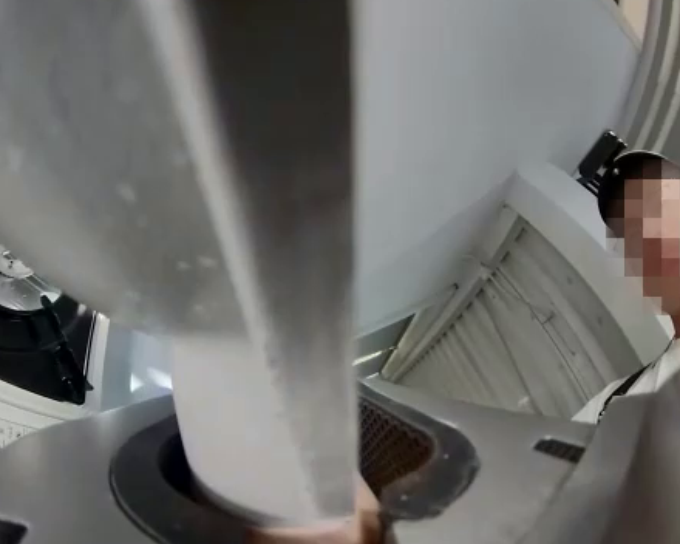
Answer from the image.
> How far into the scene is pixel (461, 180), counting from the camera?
1.00 m
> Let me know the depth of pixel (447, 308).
2.28 m
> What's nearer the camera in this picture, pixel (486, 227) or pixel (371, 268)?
pixel (371, 268)
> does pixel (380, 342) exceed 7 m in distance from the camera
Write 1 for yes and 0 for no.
0
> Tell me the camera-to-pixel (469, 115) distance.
0.75 m
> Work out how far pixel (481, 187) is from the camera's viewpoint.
1.12 m
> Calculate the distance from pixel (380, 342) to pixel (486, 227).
2.02 m
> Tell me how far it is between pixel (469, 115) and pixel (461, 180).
0.31 m
